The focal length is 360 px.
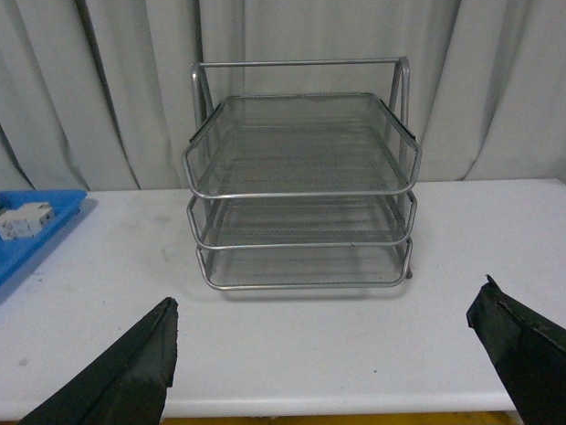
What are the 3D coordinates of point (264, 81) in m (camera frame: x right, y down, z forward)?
(-0.032, -0.222, 0.621)

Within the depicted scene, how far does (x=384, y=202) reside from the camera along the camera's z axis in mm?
539

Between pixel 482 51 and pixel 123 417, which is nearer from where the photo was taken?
pixel 123 417

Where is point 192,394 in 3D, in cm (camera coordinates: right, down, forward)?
(-9.0, 17.9, 35.4)

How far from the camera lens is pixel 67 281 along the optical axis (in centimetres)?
50.4

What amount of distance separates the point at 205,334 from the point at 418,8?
552 mm

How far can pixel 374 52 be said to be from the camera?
0.592 meters

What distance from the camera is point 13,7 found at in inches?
21.44

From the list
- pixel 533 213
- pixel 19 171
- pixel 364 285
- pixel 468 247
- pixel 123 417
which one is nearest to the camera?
pixel 123 417

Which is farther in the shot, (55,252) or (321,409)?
(55,252)

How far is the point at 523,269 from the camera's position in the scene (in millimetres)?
504

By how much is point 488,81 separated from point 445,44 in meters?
0.102

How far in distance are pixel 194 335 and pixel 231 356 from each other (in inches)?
2.14

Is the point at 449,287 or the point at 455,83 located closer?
the point at 449,287

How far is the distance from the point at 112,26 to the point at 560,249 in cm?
76.7

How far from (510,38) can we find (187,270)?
61.4 centimetres

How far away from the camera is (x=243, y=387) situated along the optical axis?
0.358m

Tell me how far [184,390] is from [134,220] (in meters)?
0.355

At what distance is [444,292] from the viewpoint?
466 mm

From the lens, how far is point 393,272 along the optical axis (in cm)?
49.9

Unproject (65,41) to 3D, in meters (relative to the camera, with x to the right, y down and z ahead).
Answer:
(-0.341, -0.267, 0.567)

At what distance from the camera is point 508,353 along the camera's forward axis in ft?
0.283

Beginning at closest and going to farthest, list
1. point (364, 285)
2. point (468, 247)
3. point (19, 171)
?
point (364, 285) < point (468, 247) < point (19, 171)
